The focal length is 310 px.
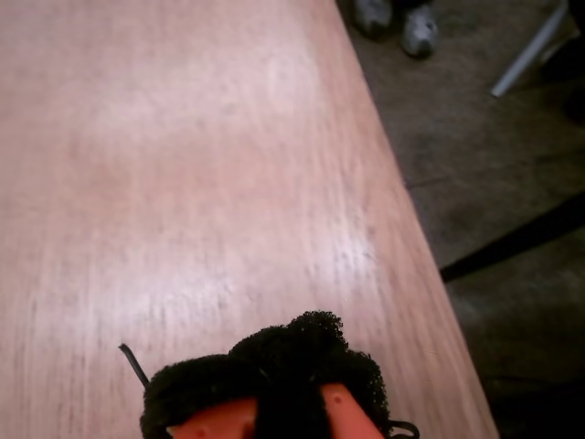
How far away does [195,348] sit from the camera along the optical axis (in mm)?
97

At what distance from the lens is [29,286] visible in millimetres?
109

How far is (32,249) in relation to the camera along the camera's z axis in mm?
114

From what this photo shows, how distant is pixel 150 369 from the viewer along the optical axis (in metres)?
0.096

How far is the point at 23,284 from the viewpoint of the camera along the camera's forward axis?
11.0 cm

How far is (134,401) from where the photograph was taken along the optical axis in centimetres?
9.2
